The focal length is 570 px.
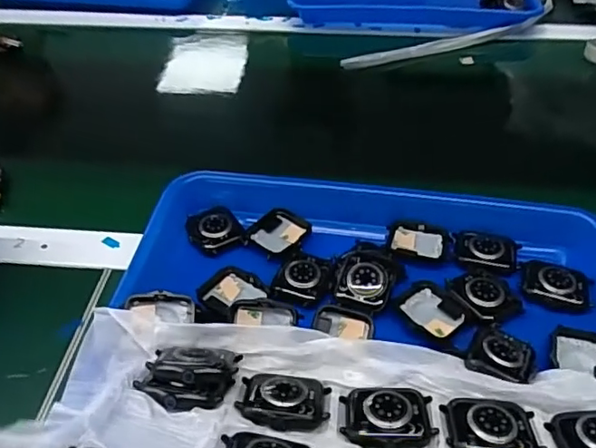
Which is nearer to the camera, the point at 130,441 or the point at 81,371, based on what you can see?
the point at 130,441

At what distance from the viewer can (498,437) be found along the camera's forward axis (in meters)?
0.281

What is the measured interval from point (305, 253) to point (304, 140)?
0.864 m

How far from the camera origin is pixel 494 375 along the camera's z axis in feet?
1.042

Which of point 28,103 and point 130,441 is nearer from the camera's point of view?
point 130,441

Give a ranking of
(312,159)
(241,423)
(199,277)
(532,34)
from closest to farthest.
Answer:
(241,423) → (199,277) → (532,34) → (312,159)

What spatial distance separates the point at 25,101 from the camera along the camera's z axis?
1.509 meters

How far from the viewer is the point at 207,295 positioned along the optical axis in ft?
1.236

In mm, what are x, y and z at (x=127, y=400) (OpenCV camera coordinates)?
(-83, 86, 277)

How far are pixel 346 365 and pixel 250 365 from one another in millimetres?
54

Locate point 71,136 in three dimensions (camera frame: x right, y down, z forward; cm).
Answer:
(-64.7, -24.9, 162.0)

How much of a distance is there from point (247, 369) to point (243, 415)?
3.7 cm

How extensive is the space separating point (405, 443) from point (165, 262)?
199 millimetres

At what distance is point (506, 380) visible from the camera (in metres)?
0.316

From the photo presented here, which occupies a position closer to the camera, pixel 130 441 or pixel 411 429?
pixel 130 441

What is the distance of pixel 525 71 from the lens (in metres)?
0.874

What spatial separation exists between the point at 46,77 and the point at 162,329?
4.565 feet

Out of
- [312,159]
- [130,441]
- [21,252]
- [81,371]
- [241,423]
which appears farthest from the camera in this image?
[312,159]

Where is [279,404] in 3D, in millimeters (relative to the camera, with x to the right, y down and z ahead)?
(-10, 92, 292)

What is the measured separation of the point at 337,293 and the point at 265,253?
0.202 ft

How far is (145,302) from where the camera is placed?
352 mm

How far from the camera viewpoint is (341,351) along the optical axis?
12.76 inches

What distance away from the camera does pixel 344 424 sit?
290 millimetres
